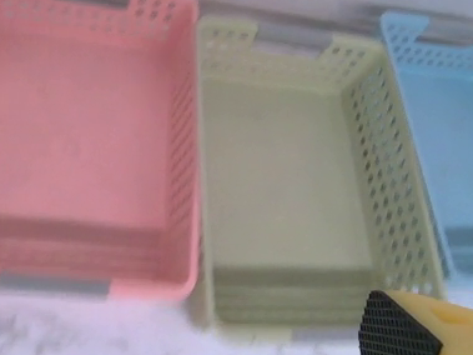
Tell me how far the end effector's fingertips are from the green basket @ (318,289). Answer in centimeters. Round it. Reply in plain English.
approx 41 cm
